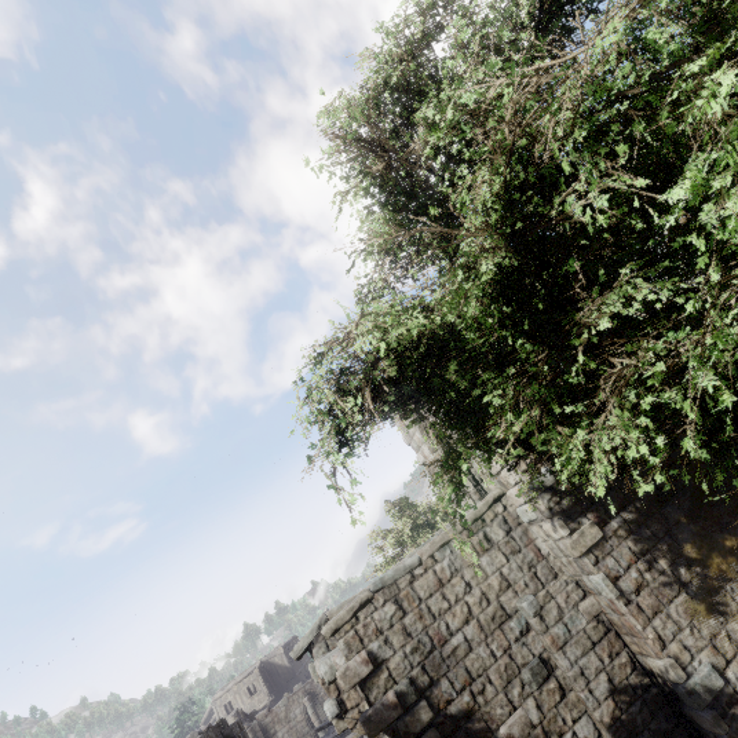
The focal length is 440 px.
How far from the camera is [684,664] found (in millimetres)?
7780

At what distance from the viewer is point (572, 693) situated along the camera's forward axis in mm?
8588

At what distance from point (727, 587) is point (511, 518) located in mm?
4085

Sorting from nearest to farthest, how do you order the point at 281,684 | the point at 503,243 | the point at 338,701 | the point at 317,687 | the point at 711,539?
1. the point at 503,243
2. the point at 711,539
3. the point at 338,701
4. the point at 317,687
5. the point at 281,684

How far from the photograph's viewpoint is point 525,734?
8315 millimetres

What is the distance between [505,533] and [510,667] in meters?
2.50

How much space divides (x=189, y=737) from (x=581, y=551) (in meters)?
14.0

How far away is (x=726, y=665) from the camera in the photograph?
306 inches

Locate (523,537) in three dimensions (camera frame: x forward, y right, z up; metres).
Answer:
(9.86, 3.51, -3.78)

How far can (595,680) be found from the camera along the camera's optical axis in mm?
8442

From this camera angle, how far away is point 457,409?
21.2 ft

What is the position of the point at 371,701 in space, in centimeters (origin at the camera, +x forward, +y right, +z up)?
(855, 7, -634)

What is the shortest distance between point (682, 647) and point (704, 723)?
3.75ft

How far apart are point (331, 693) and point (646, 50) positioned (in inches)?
531

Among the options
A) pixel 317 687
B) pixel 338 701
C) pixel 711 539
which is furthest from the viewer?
pixel 317 687

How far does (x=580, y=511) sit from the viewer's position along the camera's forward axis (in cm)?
888

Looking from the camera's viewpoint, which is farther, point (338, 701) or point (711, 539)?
point (338, 701)

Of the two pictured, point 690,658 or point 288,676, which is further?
point 288,676

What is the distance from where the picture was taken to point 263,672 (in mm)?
44232

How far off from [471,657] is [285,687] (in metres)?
44.7

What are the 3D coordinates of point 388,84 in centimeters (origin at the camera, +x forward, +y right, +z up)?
(594, 29, 390)

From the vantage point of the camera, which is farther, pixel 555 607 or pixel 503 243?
pixel 555 607

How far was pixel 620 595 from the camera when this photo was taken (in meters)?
8.23
